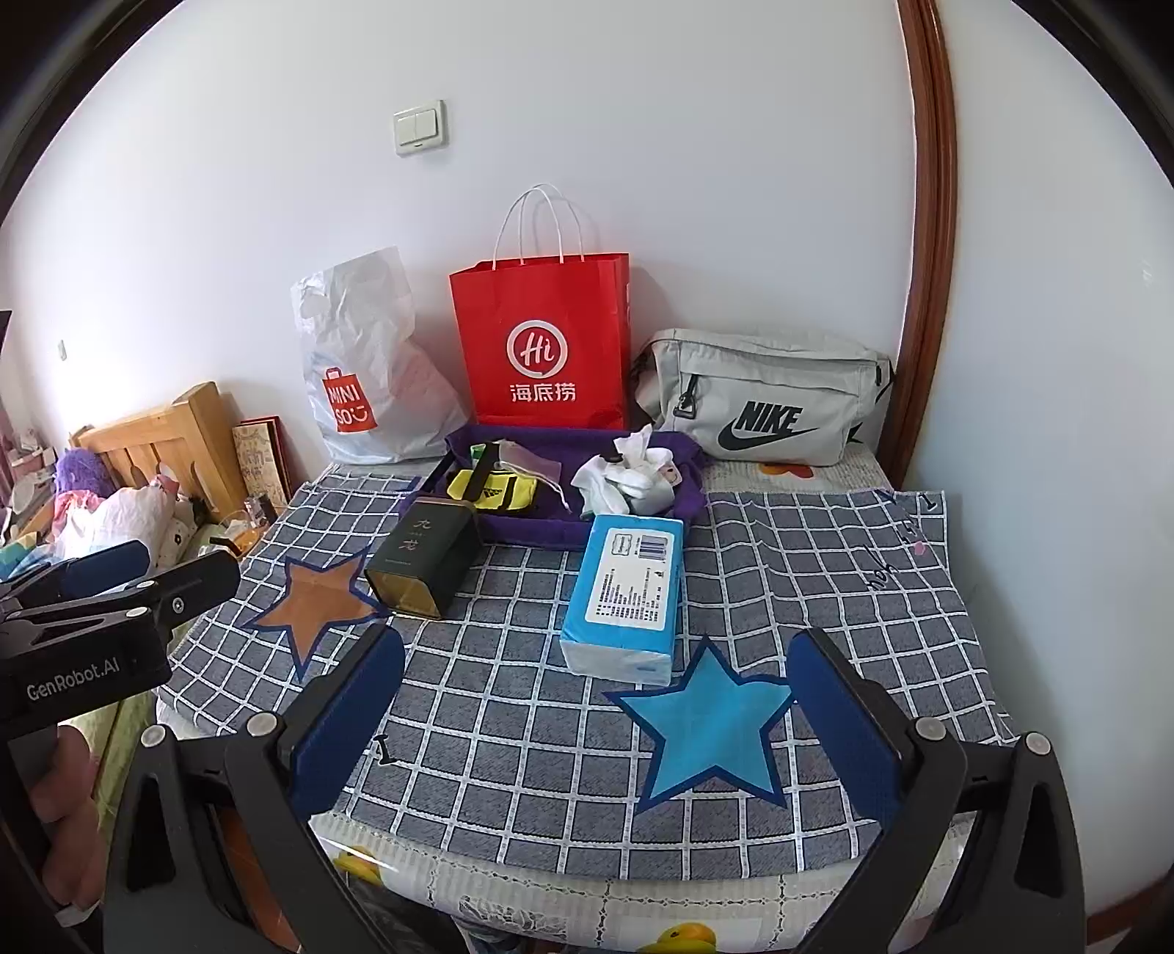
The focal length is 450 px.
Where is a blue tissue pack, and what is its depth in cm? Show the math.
Pixel: (621, 617)
Endpoints: (573, 592), (677, 604)
Span in pixels = sqrt((677 - 573)^2 + (604 - 592)^2) = 105 px
Actual span ≈ 8.9 cm
Distance from the camera = focal length * actual span / span in pixels = 450 * 8.9 / 105 = 38.1 cm
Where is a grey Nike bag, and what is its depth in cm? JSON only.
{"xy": [784, 398], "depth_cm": 56.9}
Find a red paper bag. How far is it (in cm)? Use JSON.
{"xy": [544, 326], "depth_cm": 56.9}
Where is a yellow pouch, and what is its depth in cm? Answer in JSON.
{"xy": [507, 492], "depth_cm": 53.7}
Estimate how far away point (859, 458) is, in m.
0.635
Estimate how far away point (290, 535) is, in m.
0.533
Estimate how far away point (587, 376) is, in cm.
60.8
